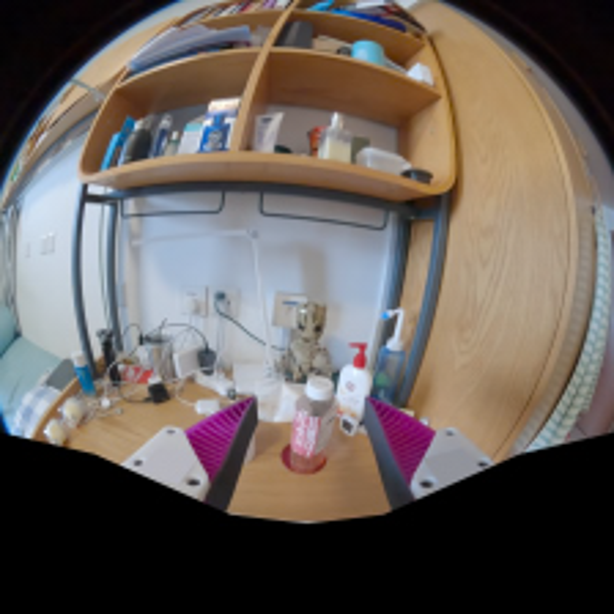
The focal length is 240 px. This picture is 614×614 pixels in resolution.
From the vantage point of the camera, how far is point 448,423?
0.39 m

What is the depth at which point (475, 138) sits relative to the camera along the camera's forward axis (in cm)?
29.0

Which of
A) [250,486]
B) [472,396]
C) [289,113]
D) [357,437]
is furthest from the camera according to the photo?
[289,113]

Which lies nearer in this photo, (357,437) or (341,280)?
(357,437)

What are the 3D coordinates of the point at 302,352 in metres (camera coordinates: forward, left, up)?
(0.548, 0.011, -0.106)

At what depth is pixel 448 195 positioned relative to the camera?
1.352ft

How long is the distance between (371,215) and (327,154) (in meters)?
0.32

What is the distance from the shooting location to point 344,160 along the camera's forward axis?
338mm

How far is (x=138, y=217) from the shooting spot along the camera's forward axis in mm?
527

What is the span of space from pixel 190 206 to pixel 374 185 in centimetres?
46.5

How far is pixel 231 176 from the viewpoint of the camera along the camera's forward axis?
0.41 m

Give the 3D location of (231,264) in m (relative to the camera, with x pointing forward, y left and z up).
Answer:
(0.607, 0.201, 0.110)

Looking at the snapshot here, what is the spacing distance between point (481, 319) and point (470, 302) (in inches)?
1.73

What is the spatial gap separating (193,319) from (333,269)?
0.42 meters

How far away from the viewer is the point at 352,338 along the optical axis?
71.5 cm

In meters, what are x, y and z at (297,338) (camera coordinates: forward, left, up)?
(0.562, 0.024, -0.076)

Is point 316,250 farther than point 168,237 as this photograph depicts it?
Yes

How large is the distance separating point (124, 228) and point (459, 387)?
940mm

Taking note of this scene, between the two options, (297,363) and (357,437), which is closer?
(357,437)

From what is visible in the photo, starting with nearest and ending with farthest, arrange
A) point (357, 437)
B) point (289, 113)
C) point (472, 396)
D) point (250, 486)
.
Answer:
point (250, 486) → point (472, 396) → point (357, 437) → point (289, 113)

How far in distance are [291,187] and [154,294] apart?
19.09 inches

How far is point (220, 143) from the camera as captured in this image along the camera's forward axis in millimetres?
326

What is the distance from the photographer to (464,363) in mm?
378
